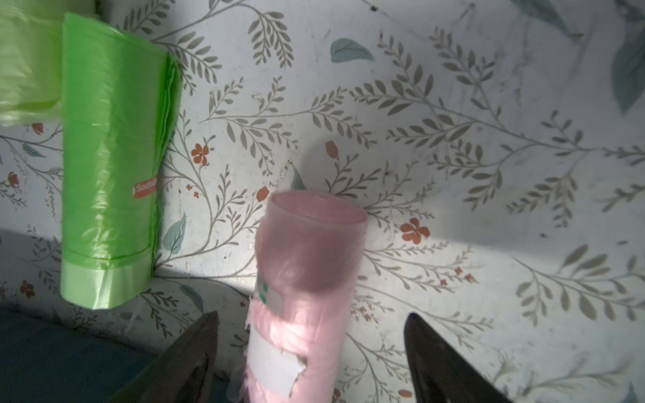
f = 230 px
claw alignment to the pink roll @ (306,279) (m; use signs: + is left and down): [+0.00, -0.02]
